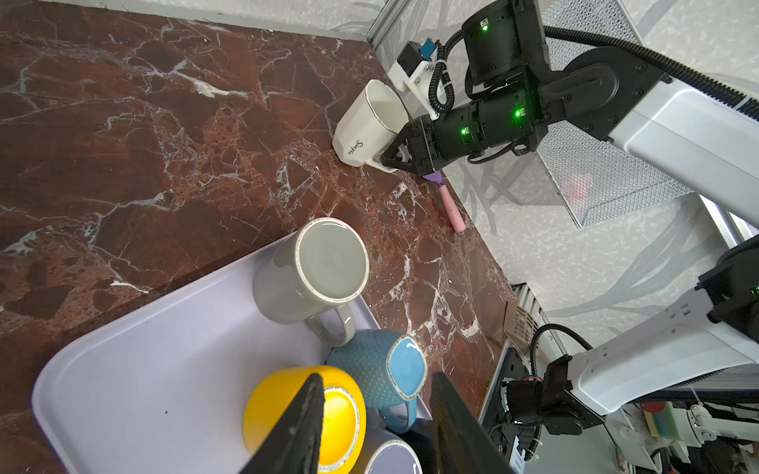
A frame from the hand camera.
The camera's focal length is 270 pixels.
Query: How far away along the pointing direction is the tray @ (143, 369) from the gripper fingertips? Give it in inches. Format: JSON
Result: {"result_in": 4}
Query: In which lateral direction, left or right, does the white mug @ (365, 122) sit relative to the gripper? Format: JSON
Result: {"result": "left"}
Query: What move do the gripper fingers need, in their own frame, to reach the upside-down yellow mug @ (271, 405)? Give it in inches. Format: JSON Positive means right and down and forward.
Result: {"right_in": -3, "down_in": 5, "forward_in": 3}
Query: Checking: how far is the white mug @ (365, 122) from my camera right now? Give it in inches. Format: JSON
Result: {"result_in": 15}
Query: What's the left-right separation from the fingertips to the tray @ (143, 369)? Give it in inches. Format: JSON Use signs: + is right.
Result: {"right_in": -8}
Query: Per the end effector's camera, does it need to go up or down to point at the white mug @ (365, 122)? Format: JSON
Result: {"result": "up"}
